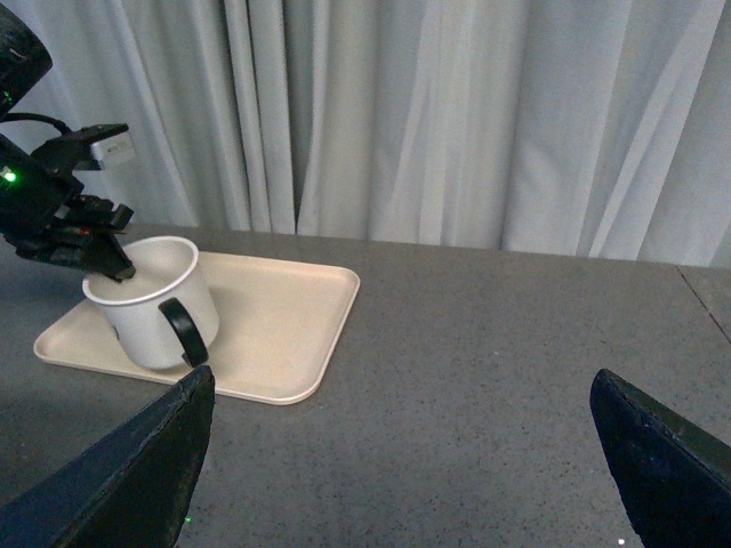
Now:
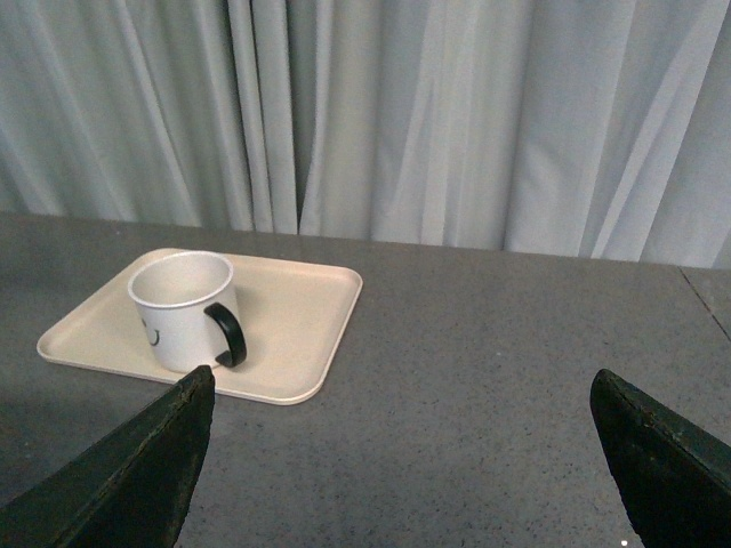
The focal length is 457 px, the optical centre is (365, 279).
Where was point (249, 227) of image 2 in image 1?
[247, 227]
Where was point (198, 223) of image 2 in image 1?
[196, 223]
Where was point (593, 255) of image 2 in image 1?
[591, 253]
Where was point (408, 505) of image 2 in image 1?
[405, 504]
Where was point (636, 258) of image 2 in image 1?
[634, 257]
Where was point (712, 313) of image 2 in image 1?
[709, 311]
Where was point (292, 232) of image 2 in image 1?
[290, 232]
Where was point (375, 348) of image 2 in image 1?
[372, 348]
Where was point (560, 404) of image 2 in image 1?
[557, 403]
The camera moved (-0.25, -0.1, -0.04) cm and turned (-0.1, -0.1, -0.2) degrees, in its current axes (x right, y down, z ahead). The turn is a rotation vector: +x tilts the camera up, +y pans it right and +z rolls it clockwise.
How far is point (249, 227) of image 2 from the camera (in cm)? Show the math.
In image 1: (247, 227)
Lens distortion: small
With the camera's turn undone = (247, 227) rotated by (0.1, 0.1, 0.2) degrees = (248, 226)
Disparity in x = 248 - 249 = -1 px, too small to triangulate
Depth ≈ 70.6 cm
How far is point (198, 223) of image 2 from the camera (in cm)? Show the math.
In image 1: (196, 223)
Lens distortion: small
With the camera's turn undone = (196, 223) rotated by (0.1, 0.1, 0.2) degrees = (197, 222)
Disparity in x = 197 - 198 = -1 px, too small to triangulate
Depth ≈ 72.5 cm
